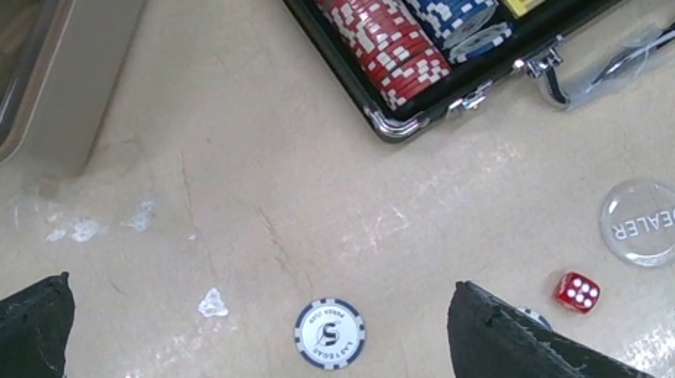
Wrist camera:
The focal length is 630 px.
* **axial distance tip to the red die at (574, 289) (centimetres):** 11
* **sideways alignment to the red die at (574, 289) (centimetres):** right by 16
